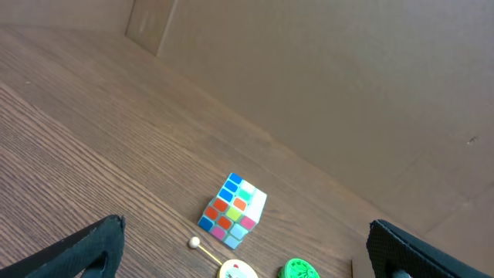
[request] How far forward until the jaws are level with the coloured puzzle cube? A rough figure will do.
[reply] 0.15 m
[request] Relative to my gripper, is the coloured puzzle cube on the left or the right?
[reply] Left
